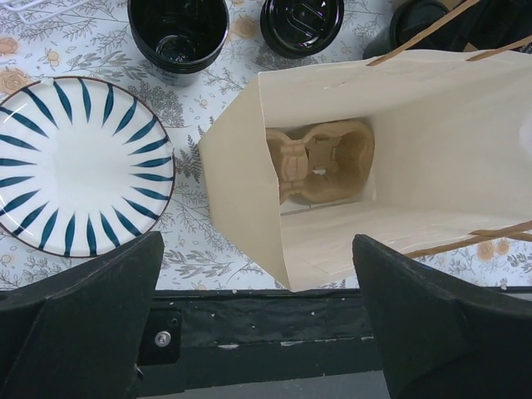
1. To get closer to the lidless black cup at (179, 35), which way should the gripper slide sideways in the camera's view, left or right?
Left
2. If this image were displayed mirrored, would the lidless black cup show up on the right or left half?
Right
